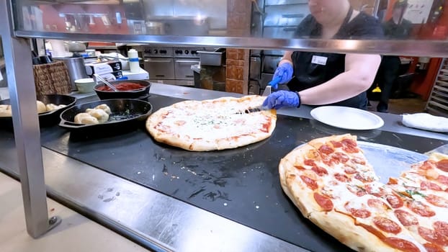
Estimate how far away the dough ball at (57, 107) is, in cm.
119.9
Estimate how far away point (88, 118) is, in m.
1.045
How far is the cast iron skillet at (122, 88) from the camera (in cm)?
146.9
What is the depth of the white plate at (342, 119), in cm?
131.6
